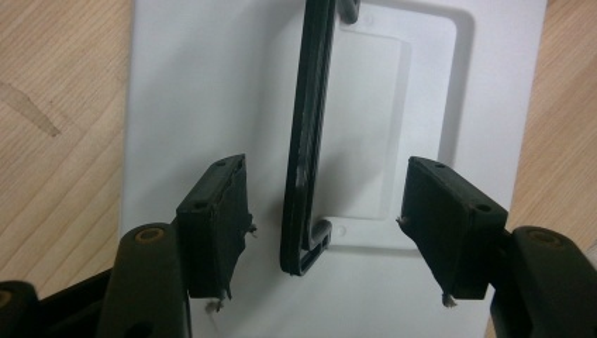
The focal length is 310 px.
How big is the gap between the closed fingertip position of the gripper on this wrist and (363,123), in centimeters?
4.2

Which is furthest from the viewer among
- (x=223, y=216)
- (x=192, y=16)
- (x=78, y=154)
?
(x=78, y=154)

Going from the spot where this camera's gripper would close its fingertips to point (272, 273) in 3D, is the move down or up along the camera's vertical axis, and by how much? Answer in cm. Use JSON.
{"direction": "down", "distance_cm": 4.1}

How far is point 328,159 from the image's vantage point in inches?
5.41

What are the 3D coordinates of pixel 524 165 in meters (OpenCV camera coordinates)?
(0.126, -0.002, 0.170)

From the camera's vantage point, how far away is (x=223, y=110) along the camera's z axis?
0.134m

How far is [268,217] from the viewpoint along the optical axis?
13.4 centimetres

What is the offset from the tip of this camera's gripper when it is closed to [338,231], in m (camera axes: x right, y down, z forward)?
(0.009, 0.021, 0.028)

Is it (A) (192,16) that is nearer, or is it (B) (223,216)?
(B) (223,216)

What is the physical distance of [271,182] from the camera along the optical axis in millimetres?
132

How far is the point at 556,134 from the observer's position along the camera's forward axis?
0.556 feet

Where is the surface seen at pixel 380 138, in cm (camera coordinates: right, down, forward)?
(3.7, -1.4, 13.9)

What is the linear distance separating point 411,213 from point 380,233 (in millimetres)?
49

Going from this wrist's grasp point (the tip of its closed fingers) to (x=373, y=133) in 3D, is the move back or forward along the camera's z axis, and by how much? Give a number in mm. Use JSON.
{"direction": "forward", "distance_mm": 25}

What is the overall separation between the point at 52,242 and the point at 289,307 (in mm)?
123

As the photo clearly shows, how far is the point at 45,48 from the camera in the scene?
143mm

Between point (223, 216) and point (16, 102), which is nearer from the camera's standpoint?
point (223, 216)

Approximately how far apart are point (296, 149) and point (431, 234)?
0.046m

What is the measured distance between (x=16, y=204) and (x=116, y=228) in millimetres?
48

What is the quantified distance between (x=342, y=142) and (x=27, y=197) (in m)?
0.156

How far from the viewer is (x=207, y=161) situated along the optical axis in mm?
130

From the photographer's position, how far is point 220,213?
0.245 ft

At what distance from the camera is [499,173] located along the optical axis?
0.145 meters

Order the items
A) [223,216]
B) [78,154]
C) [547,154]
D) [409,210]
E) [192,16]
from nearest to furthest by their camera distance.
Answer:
1. [223,216]
2. [409,210]
3. [192,16]
4. [78,154]
5. [547,154]

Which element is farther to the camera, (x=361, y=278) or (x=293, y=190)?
(x=361, y=278)

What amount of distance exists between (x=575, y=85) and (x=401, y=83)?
11.0 cm

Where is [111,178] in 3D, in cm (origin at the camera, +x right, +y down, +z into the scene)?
(-9.3, 0.4, 15.2)
